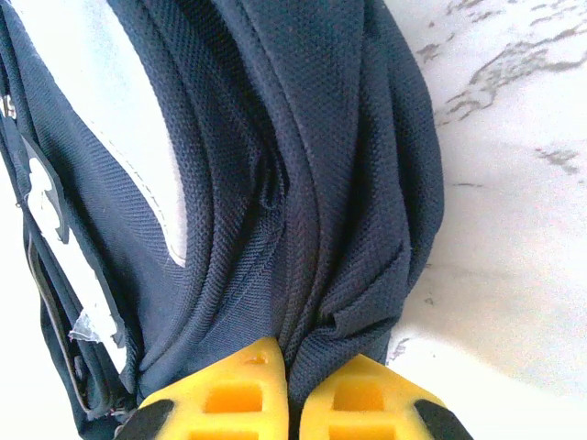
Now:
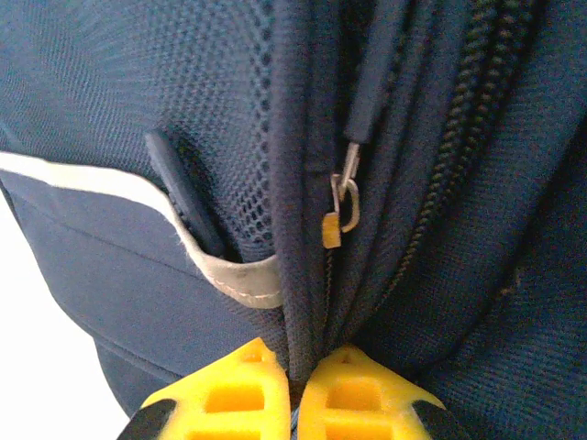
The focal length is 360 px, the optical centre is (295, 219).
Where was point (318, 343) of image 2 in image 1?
on the gripper
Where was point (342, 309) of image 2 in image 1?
moved
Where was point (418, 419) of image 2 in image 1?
on the gripper
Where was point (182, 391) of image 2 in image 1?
on the gripper
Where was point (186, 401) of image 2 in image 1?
on the gripper
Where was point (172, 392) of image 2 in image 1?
on the gripper
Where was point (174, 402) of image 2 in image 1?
on the gripper
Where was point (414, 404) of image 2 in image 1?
on the gripper
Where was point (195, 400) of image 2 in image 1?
on the gripper
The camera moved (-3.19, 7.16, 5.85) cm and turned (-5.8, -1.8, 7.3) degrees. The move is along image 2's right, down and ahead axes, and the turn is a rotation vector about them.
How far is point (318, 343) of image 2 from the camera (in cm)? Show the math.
Match in image 1: it moves with the camera, so can't triangulate
Estimated depth ~ 7.4 cm
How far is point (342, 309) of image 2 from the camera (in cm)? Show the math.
Match in image 1: it moved, so can't triangulate
Estimated depth ~ 7.1 cm
